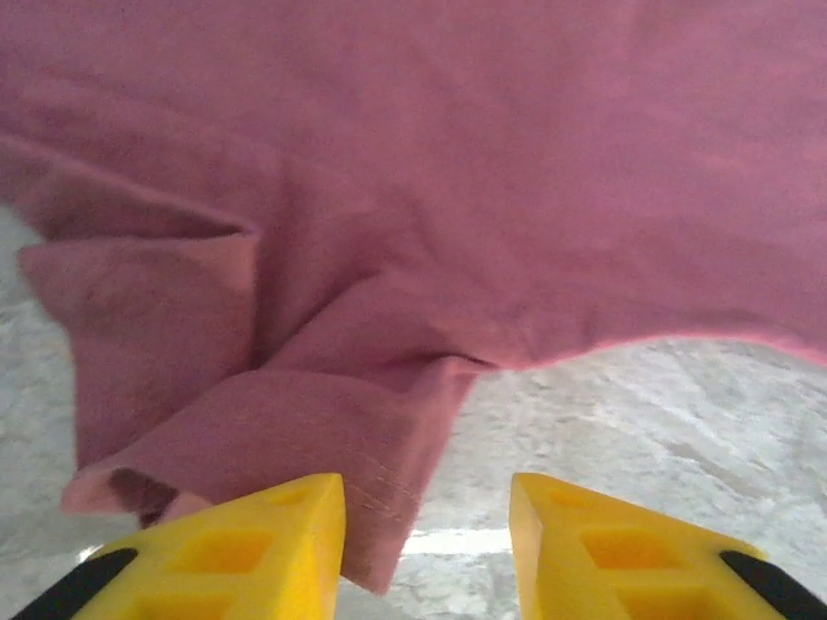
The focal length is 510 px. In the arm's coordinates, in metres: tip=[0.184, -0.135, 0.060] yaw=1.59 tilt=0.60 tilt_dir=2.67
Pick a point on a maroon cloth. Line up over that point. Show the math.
Maroon cloth: pixel (323, 212)
Where the gripper would land: (394, 471)
Error right in the picture ~ -0.015 m
Error up in the picture ~ 0.064 m
Picture right, in the arm's axes = (cos(yaw), sin(yaw)) = (cos(1.59), sin(1.59)) = (-0.019, 1.000)
Picture up, in the arm's axes = (-sin(yaw), cos(yaw)) = (-1.000, -0.019)
Move = error right * picture right + error up * picture up = -0.015 * (-0.019, 1.000) + 0.064 * (-1.000, -0.019) = (-0.064, -0.016) m
Goal = tip + move = (0.184, -0.135) + (-0.064, -0.016) = (0.120, -0.151) m
Length of the move = sqrt((-0.064)**2 + (-0.016)**2) = 0.066 m
Already lined up (within 0.02 m)? 0.066 >= 0.02, so no
